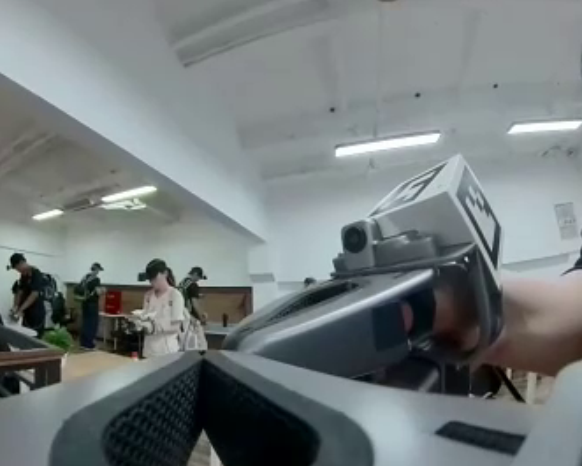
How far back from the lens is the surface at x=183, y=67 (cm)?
210.2 cm

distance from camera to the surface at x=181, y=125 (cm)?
203.3 cm

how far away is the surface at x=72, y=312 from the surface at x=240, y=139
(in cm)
519.7 cm

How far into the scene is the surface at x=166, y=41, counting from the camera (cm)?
183.1 cm

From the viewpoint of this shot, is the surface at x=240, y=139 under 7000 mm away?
yes

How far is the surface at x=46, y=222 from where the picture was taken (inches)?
172.4 in

